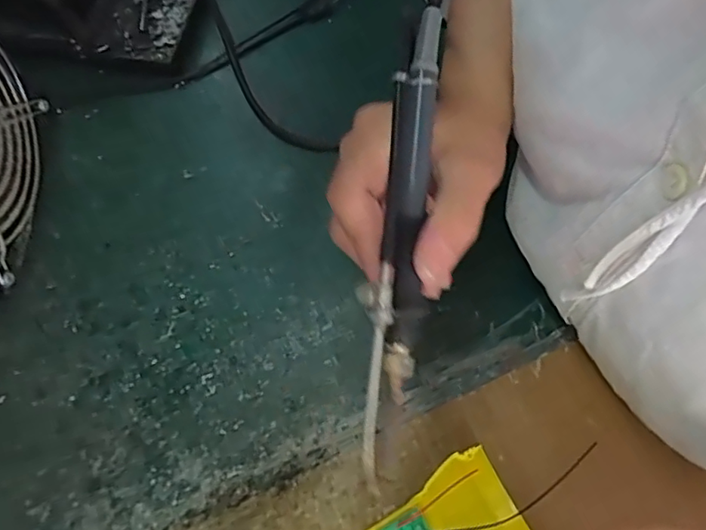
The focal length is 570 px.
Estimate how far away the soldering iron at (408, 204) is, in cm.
23.2
